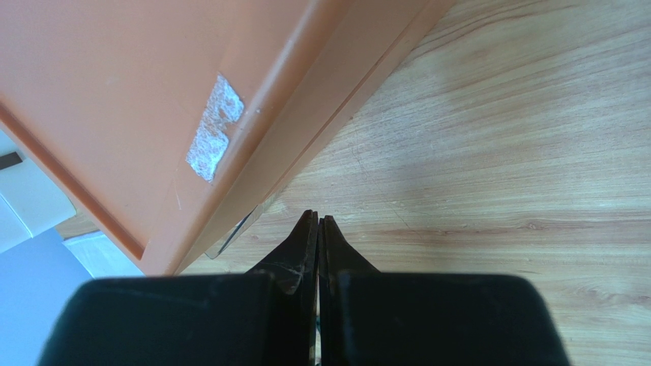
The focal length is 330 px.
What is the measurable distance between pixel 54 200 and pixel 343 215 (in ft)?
1.98

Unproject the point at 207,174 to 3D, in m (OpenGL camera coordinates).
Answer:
(-0.030, 0.002, -0.087)

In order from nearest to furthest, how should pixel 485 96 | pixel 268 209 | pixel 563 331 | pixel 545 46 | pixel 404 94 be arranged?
pixel 545 46 → pixel 485 96 → pixel 404 94 → pixel 563 331 → pixel 268 209

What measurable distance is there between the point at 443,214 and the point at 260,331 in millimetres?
217

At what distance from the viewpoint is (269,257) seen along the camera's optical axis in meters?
0.09

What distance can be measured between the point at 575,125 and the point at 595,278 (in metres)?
0.10

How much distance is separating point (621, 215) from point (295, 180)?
218 millimetres

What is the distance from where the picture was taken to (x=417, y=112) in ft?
0.67

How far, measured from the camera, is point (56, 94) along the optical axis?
0.13 meters

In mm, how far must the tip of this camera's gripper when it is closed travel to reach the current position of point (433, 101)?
106

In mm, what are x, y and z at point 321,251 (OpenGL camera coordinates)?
(0, -21, -97)

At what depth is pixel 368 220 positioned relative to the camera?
26.9 cm

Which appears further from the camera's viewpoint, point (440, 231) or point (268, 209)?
point (268, 209)

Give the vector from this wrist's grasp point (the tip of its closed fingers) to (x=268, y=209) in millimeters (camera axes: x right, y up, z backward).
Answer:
(-52, -11, -177)

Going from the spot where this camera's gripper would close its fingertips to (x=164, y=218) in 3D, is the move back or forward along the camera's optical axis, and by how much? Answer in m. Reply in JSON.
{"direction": "back", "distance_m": 0.035}

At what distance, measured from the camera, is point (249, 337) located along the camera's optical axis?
3.2 centimetres

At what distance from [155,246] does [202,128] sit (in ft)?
0.24

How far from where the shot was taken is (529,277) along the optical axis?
22.1 cm

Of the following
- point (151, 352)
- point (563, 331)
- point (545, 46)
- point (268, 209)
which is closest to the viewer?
point (151, 352)

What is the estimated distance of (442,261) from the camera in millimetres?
251

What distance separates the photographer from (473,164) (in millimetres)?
203

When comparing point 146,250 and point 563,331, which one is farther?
point 563,331

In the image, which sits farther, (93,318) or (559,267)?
(559,267)

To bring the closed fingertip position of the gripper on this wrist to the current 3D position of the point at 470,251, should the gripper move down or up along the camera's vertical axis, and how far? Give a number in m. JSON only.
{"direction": "down", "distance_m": 0.033}

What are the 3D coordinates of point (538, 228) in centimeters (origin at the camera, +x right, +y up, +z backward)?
(13.5, -2.9, -20.2)

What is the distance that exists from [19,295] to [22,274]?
0.04 metres

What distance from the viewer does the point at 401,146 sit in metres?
0.22
